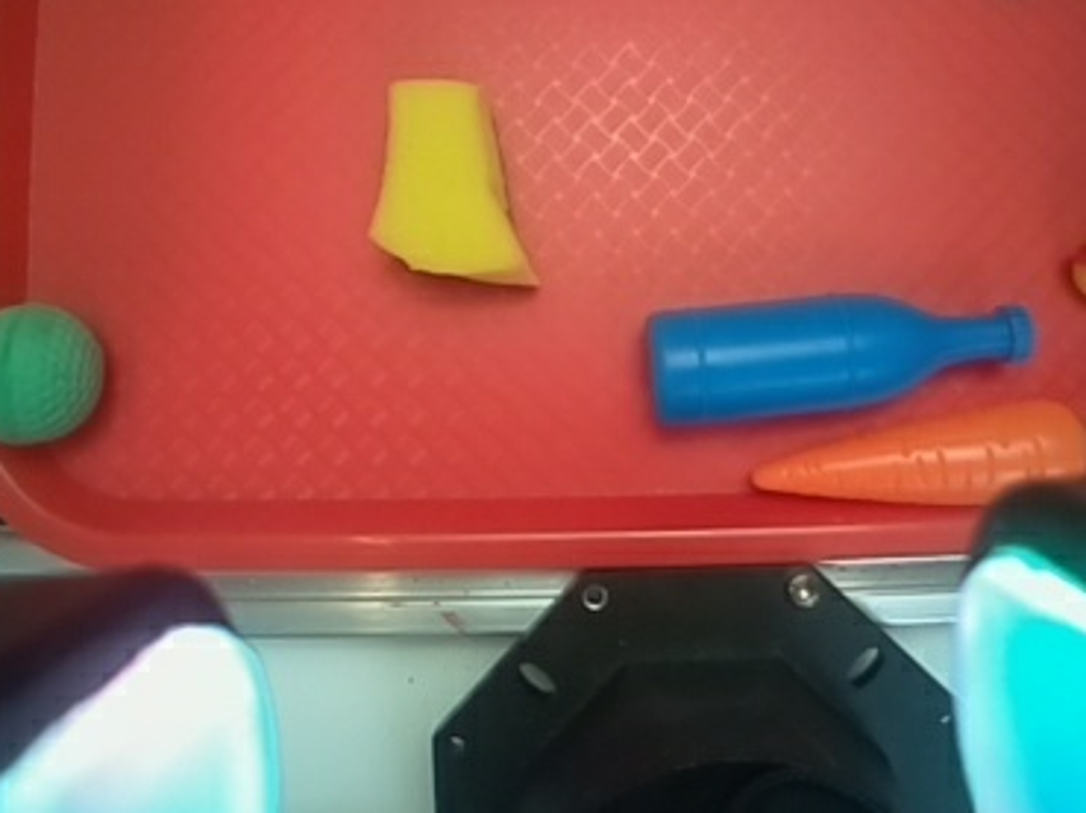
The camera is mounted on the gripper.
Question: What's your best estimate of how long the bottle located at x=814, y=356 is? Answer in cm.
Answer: I'd say 10.8 cm.

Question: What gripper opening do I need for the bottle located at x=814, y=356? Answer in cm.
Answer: Close to 3.0 cm.

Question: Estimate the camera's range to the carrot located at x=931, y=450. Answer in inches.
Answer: Looks like 10.3 in.

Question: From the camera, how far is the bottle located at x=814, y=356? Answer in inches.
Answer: Around 10.1 in.

